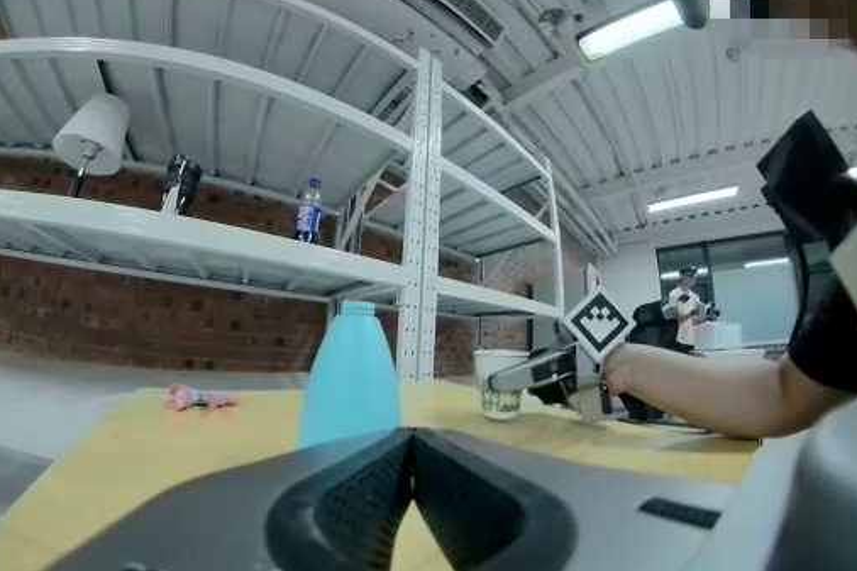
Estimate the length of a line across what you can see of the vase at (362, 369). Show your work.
Real span ≈ 6.1 cm
Edges: (309, 377), (393, 366)
Span in pixels = √((393 − 309)² + (377 − 366)²) = 85 px
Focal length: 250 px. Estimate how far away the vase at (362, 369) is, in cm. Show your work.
Distance = focal length × real span ÷ span in pixels = 250 × 6.1 ÷ 85 = 17.9 cm
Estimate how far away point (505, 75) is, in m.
1.577
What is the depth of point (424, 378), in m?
0.675
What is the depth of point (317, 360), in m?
0.178
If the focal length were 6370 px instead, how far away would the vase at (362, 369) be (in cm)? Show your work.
Distance = focal length × real span ÷ span in pixels = 6370 × 6.1 ÷ 85 = 457.1 cm
